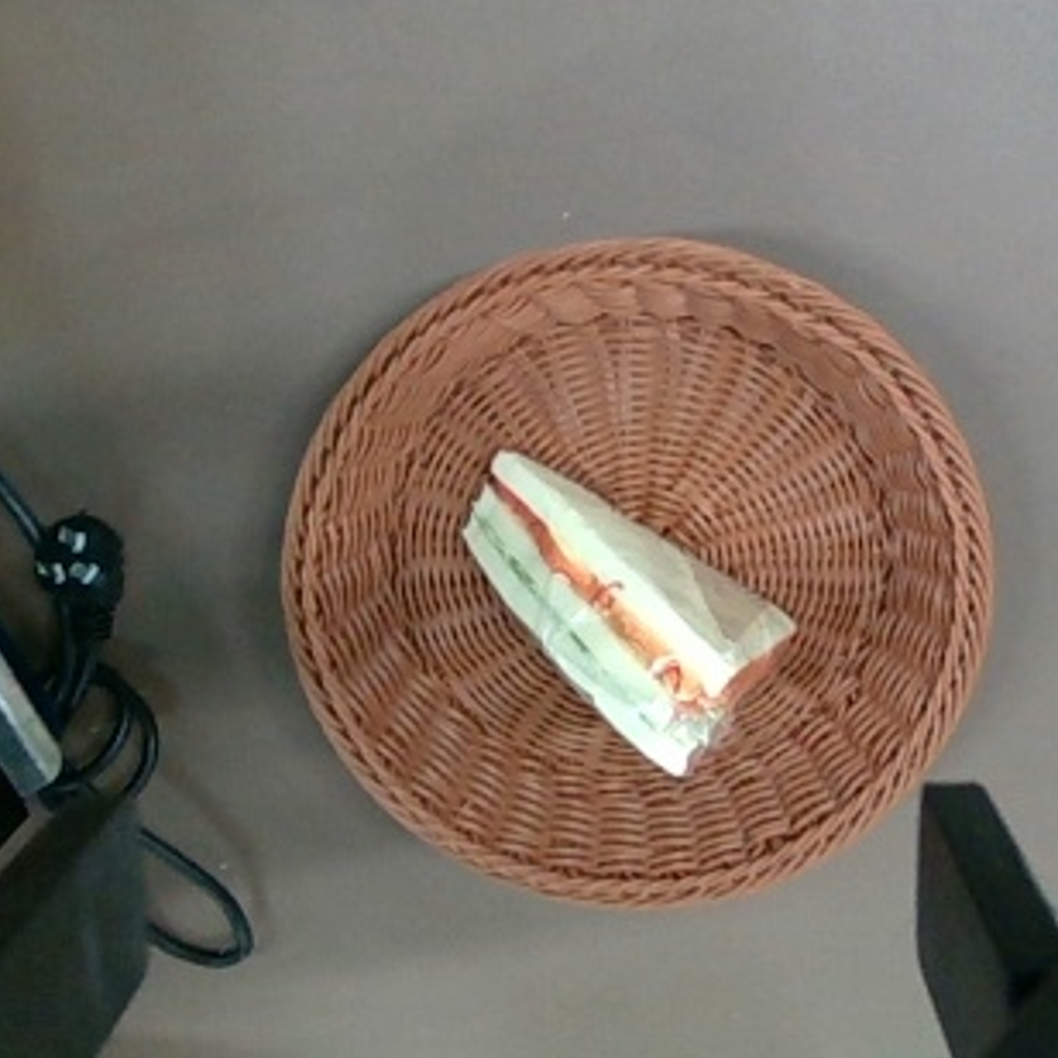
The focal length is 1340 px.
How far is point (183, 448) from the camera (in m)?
0.588
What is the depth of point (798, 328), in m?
0.526
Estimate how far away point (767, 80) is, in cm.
56.1
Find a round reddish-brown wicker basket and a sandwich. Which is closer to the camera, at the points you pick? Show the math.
Round reddish-brown wicker basket: at (424, 664), depth ~ 59.6 cm
Sandwich: at (620, 609), depth ~ 50.9 cm
Comparison: 50.9 < 59.6
Answer: sandwich
